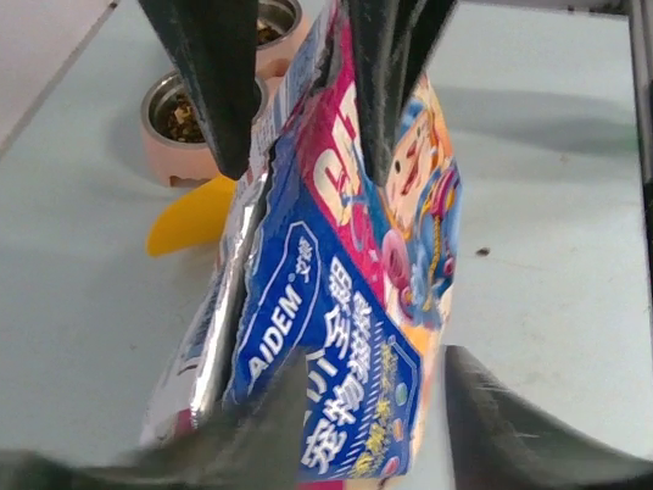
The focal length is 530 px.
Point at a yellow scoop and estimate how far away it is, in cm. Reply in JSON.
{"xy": [189, 224], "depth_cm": 47.6}
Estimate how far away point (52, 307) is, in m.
0.487
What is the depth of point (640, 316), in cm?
47.5
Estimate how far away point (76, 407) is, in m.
0.437
